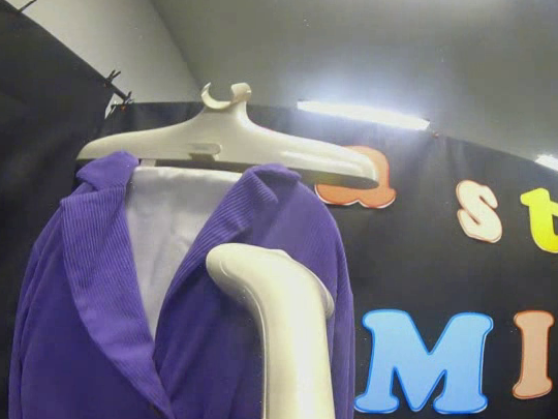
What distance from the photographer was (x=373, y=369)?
69.4cm

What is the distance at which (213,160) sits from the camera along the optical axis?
38.0 cm

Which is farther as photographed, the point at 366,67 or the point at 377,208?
the point at 366,67

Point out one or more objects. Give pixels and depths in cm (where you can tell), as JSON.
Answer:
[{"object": "jacket", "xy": [100, 362], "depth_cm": 24.4}, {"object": "white shirt", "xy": [167, 228], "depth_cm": 33.8}, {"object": "pale hanger", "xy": [235, 145]}, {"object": "steamer", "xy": [291, 393], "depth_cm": 10.2}]

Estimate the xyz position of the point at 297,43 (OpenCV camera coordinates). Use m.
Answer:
(0.119, -1.566, 2.443)

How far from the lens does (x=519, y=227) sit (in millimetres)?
885

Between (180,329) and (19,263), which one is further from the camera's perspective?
(19,263)

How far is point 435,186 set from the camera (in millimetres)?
967

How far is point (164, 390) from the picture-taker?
23.7cm

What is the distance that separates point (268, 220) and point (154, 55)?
250.8cm

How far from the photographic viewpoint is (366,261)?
846mm

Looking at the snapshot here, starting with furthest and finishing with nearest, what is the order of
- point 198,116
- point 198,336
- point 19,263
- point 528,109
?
point 528,109 > point 19,263 > point 198,116 > point 198,336

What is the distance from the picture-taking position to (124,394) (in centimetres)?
23.0

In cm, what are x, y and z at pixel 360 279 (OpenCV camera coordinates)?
(20.6, 19.9, 82.0)

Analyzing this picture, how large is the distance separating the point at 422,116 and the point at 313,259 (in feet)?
10.363

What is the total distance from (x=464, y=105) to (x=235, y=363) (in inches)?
123.58

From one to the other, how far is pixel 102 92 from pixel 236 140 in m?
1.119

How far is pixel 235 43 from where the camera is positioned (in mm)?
2527
